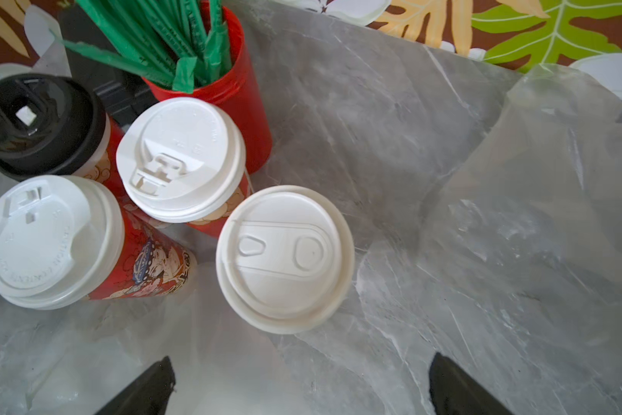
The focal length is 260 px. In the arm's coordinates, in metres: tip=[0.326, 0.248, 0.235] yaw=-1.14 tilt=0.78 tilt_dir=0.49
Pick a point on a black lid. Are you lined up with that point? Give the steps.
Black lid: at (36, 123)
Going straight down, the gripper lands at: (307, 335)
Offset right in the image: about -0.196 m
Offset up in the image: about 0.145 m
Image right, in the arm's axes = (cos(yaw), sin(yaw)) = (cos(-1.14), sin(-1.14)) = (0.418, -0.909)
Image up, in the arm's axes = (-sin(yaw), cos(yaw)) = (0.909, 0.418)
Move = offset right * image right + offset up * image up = -0.196 * (0.418, -0.909) + 0.145 * (0.909, 0.418) = (0.050, 0.239) m
New position = tip + move = (0.326, 0.248) + (0.050, 0.239) = (0.376, 0.487) m
Length of the move = sqrt(0.050^2 + 0.239^2) = 0.244 m
Lined up (within 0.02 m)? 0.244 >= 0.02, so no
